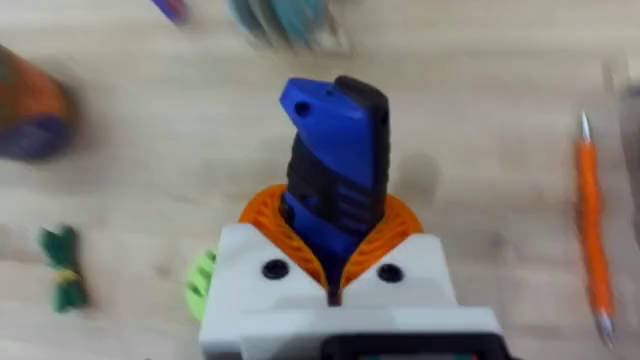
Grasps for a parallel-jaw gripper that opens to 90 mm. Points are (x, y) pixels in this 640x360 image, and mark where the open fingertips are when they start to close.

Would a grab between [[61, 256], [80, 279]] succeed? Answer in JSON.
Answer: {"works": false, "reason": "too_narrow"}

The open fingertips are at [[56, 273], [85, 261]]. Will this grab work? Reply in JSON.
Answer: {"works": true}

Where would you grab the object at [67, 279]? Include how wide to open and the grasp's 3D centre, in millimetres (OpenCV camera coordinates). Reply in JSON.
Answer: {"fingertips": [[48, 273], [90, 258]], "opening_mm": 58, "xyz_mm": [-313, 112, 448]}

